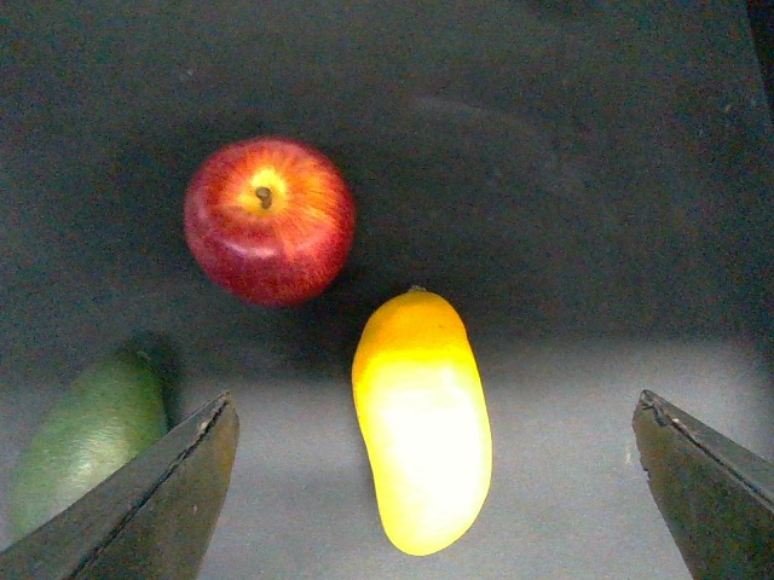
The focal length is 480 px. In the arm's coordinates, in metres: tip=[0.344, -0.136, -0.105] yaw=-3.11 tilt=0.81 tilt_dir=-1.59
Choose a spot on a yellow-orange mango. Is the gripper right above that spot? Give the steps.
Yellow-orange mango: at (425, 424)
Going straight down, the gripper lands at: (390, 420)
Error right in the image ≈ 0.014 m
Error up in the image ≈ -0.001 m
Image right, in the arm's axes = (cos(yaw), sin(yaw)) = (cos(-3.11), sin(-3.11)) = (-1.000, -0.032)
Image up, in the arm's axes = (-sin(yaw), cos(yaw)) = (0.032, -1.000)
Move = error right · image right + error up · image up = 0.014 · (-1.000, -0.032) + (-0.001) · (0.032, -1.000) = (-0.014, 0.001) m
New position = tip + move = (0.344, -0.136) + (-0.014, 0.001) = (0.330, -0.135) m
Length of the move = √((-0.014)² + 0.001²) = 0.014 m
Lined up (within 0.02 m)? 0.014 < 0.02, so yes
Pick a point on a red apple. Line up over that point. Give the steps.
Red apple: at (267, 219)
Going straight down, the gripper lands at: (390, 420)
Error right in the image ≈ -0.057 m
Error up in the image ≈ 0.086 m
Image right, in the arm's axes = (cos(yaw), sin(yaw)) = (cos(-3.11), sin(-3.11)) = (-1.000, -0.032)
Image up, in the arm's axes = (-sin(yaw), cos(yaw)) = (0.032, -1.000)
Move = error right · image right + error up · image up = -0.057 · (-1.000, -0.032) + 0.086 · (0.032, -1.000) = (0.060, -0.084) m
New position = tip + move = (0.344, -0.136) + (0.060, -0.084) = (0.404, -0.220) m
Length of the move = √(0.060² + (-0.084)²) = 0.103 m
Lined up already (within 0.02 m)? 0.103 ≥ 0.02, so no
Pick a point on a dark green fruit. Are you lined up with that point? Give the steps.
Dark green fruit: at (86, 435)
Going straight down, the gripper lands at: (390, 420)
Error right in the image ≈ -0.124 m
Error up in the image ≈ -0.008 m
Image right, in the arm's axes = (cos(yaw), sin(yaw)) = (cos(-3.11), sin(-3.11)) = (-1.000, -0.032)
Image up, in the arm's axes = (-sin(yaw), cos(yaw)) = (0.032, -1.000)
Move = error right · image right + error up · image up = -0.124 · (-1.000, -0.032) + (-0.008) · (0.032, -1.000) = (0.124, 0.012) m
New position = tip + move = (0.344, -0.136) + (0.124, 0.012) = (0.468, -0.124) m
Length of the move = √(0.124² + 0.012²) = 0.125 m
Lined up (within 0.02 m)? 0.125 ≥ 0.02, so no
